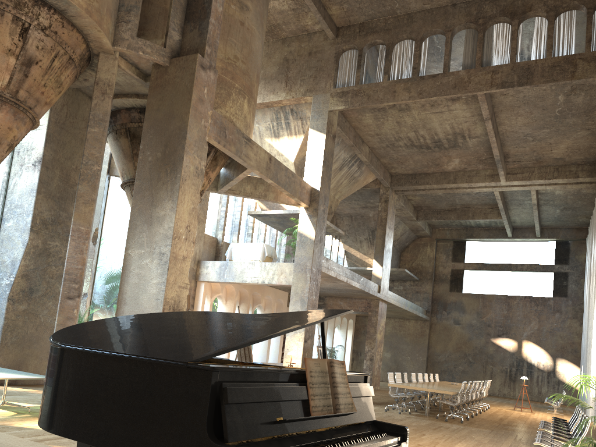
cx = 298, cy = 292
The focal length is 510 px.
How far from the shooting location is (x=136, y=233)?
930 cm

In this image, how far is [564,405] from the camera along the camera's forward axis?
1041 inches

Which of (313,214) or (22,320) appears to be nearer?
(22,320)

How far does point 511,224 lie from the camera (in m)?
28.0

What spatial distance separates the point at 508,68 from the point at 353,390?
45.7ft

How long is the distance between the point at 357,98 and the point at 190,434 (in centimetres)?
1534

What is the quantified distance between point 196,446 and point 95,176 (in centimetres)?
860

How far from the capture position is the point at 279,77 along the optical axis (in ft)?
55.4

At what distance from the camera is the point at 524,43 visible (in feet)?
63.0

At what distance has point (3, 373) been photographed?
7531 mm

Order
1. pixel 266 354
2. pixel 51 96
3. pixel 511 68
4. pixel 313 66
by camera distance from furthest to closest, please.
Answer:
pixel 266 354 > pixel 313 66 > pixel 511 68 > pixel 51 96

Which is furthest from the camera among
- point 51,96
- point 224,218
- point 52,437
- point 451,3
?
point 224,218

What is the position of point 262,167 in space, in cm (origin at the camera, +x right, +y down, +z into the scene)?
(-91, -319, 1307)

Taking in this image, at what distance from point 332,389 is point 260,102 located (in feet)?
53.7

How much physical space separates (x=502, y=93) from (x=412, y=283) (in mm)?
16646

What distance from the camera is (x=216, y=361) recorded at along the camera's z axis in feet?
9.18

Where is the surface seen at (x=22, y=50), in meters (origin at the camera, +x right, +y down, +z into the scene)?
(-4.37, -3.85, 8.13)

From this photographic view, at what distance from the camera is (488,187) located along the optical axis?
69.5ft

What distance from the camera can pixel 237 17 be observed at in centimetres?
1203

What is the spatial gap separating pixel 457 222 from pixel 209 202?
58.5ft

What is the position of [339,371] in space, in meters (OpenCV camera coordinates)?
(0.19, 0.36, 2.33)

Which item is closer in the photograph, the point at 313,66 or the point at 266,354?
the point at 313,66

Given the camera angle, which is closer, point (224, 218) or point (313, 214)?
point (313, 214)
